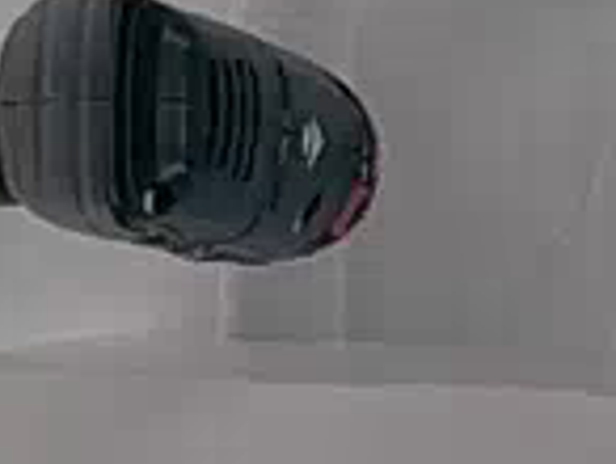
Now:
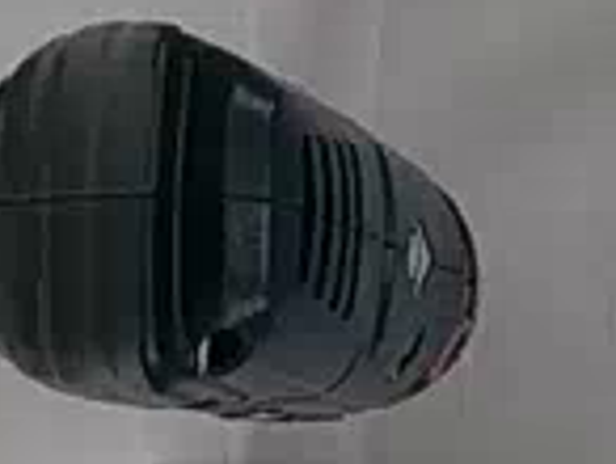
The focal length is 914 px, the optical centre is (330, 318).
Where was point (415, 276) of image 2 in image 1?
[309, 152]
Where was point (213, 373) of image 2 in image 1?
[157, 215]
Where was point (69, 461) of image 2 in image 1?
[75, 327]
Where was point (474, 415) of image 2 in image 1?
[450, 297]
